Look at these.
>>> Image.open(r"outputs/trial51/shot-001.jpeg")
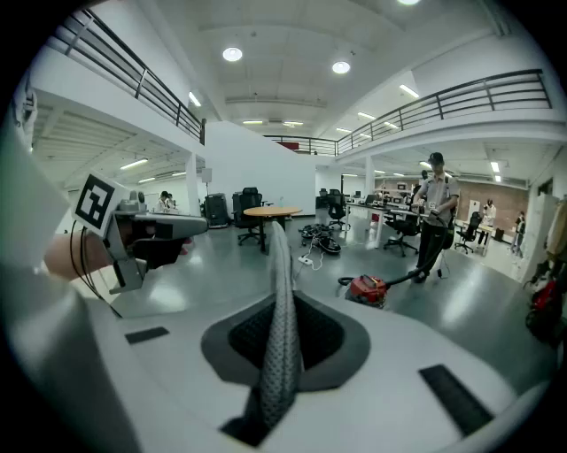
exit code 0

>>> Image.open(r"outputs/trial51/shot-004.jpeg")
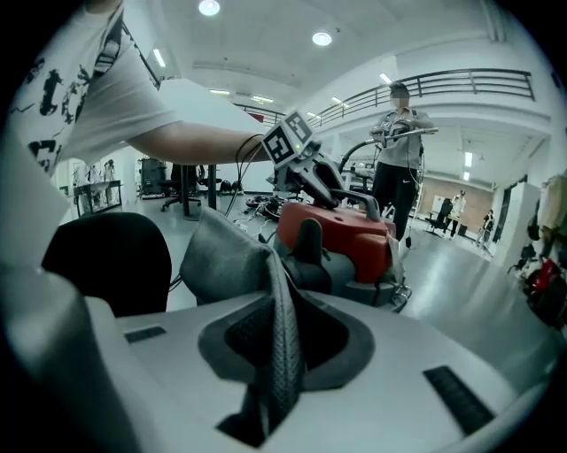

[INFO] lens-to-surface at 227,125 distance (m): 3.2
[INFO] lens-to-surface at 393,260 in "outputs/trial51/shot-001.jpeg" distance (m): 1.8
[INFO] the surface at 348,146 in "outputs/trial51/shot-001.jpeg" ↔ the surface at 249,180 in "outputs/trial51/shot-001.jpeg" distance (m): 5.2
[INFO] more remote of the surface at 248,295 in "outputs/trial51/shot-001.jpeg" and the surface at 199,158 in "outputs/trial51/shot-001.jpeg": surface at 199,158 in "outputs/trial51/shot-001.jpeg"
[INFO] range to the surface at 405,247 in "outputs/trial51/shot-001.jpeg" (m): 2.2
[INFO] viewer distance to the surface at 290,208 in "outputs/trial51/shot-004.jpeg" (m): 0.2
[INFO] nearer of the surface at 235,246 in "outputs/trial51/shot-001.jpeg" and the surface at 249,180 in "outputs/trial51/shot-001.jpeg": surface at 235,246 in "outputs/trial51/shot-001.jpeg"
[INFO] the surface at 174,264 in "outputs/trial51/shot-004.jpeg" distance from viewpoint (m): 0.6
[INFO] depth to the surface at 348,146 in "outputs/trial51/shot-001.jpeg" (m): 5.8
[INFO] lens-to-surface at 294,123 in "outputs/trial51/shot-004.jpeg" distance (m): 0.2
